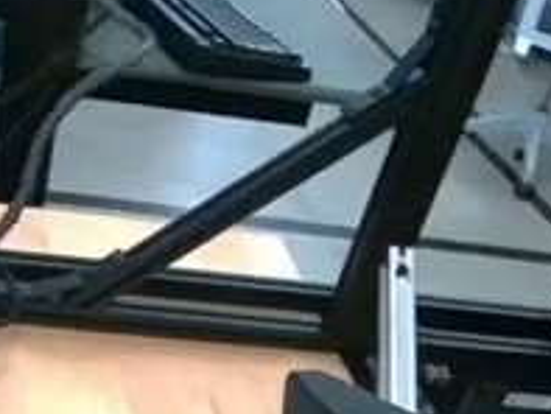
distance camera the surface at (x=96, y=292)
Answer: 70.3 centimeters, roughly.
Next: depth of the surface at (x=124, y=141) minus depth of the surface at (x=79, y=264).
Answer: It's 200.2 centimeters farther away.
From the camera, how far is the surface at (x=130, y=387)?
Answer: It's about 65.4 centimeters away.
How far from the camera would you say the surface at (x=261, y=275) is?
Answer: Roughly 81.5 centimeters.
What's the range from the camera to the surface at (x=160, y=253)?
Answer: Approximately 70.5 centimeters.
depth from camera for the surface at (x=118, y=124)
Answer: 284.8 centimeters, roughly.
